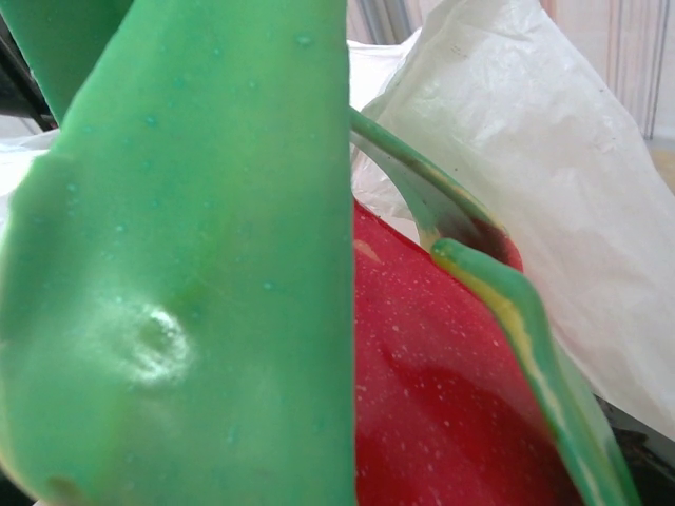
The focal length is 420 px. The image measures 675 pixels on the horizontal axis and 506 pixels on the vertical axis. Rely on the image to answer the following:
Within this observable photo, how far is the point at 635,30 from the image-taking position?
453 millimetres

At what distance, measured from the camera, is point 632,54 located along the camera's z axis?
470 millimetres

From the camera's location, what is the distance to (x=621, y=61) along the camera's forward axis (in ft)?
1.58

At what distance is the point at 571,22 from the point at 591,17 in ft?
0.09

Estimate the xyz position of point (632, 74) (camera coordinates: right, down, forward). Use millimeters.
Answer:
(347, -206, 481)

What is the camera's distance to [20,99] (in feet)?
0.65

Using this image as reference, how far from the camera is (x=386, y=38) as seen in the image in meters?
0.76

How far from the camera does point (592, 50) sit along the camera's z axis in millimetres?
501

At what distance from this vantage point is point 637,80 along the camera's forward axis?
1.575ft

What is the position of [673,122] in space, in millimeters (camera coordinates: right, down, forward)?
(391, -148, 477)

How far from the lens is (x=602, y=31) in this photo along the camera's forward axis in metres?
0.48

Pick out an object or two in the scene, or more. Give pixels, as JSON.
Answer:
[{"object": "bag", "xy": [527, 158]}]
